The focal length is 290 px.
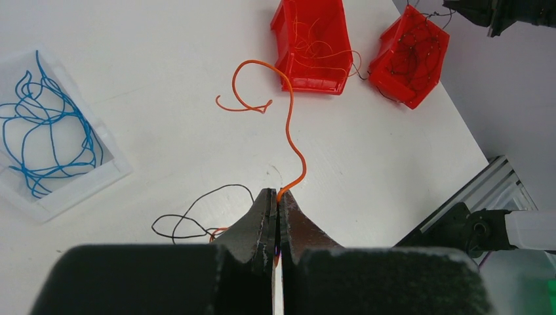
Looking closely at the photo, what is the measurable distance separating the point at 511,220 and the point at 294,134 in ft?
1.191

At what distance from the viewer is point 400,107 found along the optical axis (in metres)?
0.615

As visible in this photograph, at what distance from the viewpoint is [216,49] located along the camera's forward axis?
503 mm

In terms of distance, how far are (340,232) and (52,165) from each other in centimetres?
44.6

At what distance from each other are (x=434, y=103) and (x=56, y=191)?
0.720m

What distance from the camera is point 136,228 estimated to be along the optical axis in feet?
1.306

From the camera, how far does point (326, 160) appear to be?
524 millimetres

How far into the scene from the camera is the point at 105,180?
37.3cm

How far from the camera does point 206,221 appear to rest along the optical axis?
0.431 metres

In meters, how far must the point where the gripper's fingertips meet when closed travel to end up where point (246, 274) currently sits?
0.106

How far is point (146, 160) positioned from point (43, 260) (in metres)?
0.175

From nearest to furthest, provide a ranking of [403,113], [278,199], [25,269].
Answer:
[278,199]
[25,269]
[403,113]

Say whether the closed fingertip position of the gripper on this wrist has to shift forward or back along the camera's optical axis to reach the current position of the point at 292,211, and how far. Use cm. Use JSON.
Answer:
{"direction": "back", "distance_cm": 4.3}

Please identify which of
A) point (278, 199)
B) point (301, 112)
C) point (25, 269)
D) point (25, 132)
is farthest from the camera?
point (301, 112)

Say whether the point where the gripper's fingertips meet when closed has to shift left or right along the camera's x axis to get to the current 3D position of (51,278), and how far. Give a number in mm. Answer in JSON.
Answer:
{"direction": "left", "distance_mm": 24}

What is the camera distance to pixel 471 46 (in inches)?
25.19

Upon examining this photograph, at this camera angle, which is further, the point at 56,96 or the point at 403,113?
the point at 403,113

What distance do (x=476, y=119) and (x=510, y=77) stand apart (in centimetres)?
12.9

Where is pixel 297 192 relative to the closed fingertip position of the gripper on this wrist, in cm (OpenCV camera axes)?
(2.9, 3.8, 34.1)

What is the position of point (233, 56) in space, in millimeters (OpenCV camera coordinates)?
(-88, -185, 511)

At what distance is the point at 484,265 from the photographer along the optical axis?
0.595m

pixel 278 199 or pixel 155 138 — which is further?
pixel 155 138

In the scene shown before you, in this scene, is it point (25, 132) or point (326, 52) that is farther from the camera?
point (326, 52)

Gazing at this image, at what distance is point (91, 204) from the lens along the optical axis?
38.7cm

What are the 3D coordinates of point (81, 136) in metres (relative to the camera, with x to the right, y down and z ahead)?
(-0.284, -0.033, 0.399)

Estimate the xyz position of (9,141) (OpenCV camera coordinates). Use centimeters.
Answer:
(-35.9, -2.4, 37.0)

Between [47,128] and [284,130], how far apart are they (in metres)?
0.349
